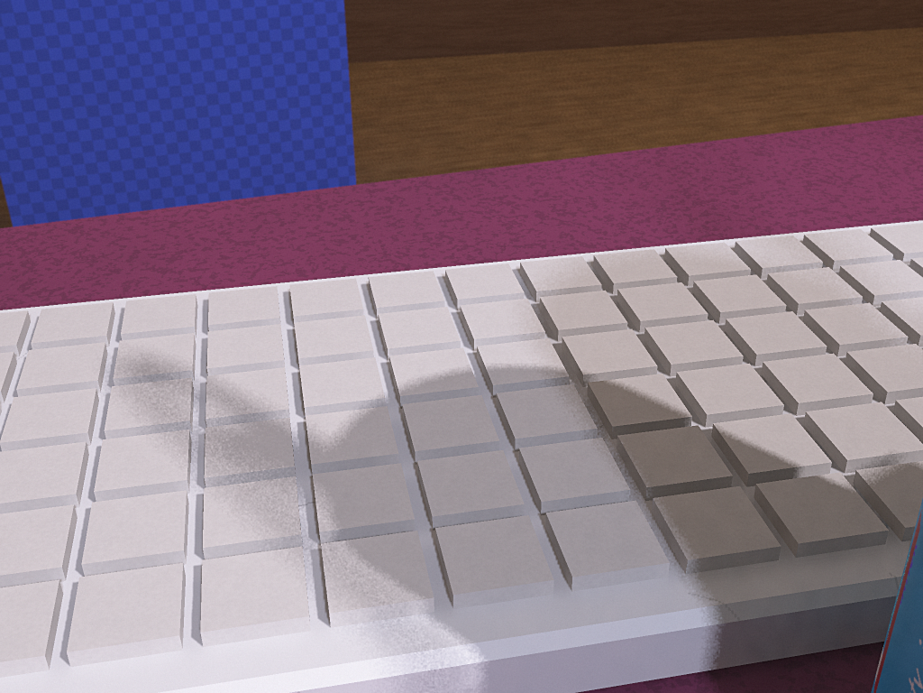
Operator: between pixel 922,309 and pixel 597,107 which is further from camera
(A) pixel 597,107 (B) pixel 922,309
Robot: A
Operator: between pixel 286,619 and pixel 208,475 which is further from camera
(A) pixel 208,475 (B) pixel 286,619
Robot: A
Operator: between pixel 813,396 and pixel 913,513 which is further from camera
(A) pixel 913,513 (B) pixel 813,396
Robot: B
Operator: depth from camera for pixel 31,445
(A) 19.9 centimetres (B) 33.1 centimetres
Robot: A
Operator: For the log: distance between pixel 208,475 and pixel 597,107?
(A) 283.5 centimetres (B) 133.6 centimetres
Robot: A
